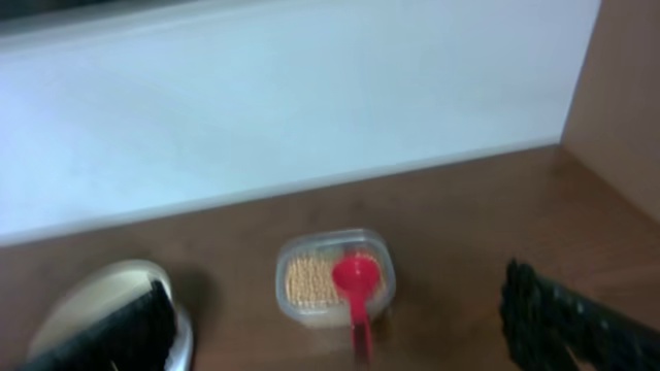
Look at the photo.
How far off is the surface at (96, 20) from whoever took this picture? Round it.
19 inches
The surface at (23, 180) closer than 40 inches to the lens? (Y/N)
Y
At what distance from the camera does the surface at (78, 92) appear? Round it.
21 inches
